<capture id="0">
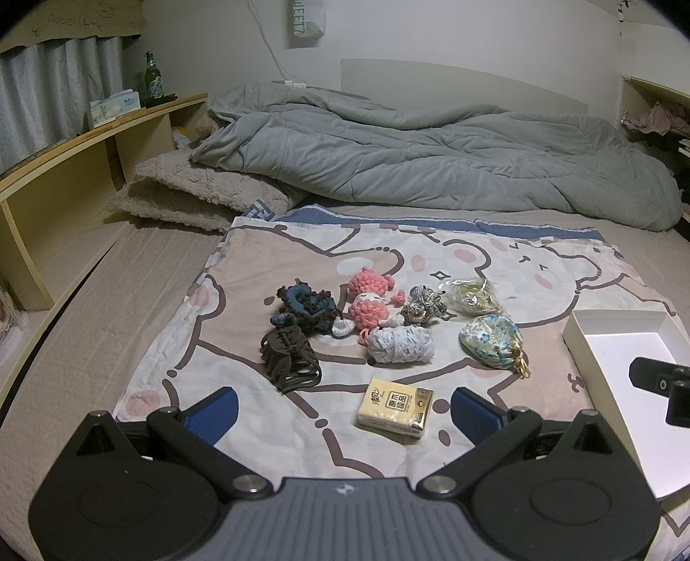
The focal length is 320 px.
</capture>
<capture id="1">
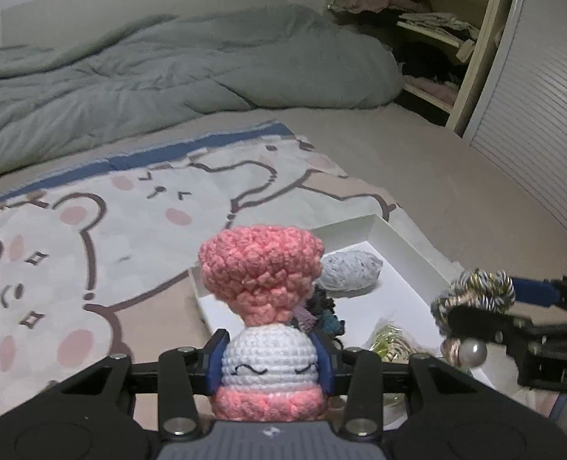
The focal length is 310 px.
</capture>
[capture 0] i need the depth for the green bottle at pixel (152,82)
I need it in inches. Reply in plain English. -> About 33.1 in.
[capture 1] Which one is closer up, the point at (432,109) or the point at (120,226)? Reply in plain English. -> Pretty sure it's the point at (120,226).
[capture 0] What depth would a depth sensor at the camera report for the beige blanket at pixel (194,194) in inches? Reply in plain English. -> It's about 25.6 in away.
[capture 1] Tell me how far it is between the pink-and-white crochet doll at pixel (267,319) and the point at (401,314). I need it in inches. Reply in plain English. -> It comes to 11.0 in.
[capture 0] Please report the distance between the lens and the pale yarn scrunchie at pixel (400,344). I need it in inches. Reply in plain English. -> Around 15.1 in.
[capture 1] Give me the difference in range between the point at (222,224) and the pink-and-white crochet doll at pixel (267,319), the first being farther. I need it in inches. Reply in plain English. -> Around 12.2 in, I think.
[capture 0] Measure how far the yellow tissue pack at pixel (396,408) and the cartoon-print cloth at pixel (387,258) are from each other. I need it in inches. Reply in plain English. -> It's about 12.6 in.
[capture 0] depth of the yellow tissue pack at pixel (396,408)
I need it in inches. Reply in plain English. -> The depth is 13.0 in.
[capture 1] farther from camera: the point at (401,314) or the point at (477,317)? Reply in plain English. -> My answer is the point at (401,314).
